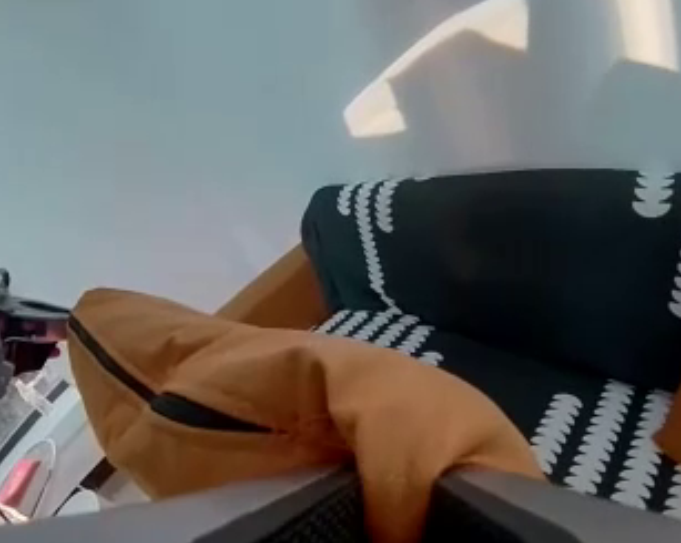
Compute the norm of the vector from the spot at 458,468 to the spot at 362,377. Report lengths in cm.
~4.0 centimetres
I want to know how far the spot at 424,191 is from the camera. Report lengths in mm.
~587 millimetres
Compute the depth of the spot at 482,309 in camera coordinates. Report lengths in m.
~0.556 metres
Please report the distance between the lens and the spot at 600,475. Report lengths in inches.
~12.1 inches
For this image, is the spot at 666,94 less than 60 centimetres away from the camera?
yes
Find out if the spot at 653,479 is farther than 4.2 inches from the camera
yes
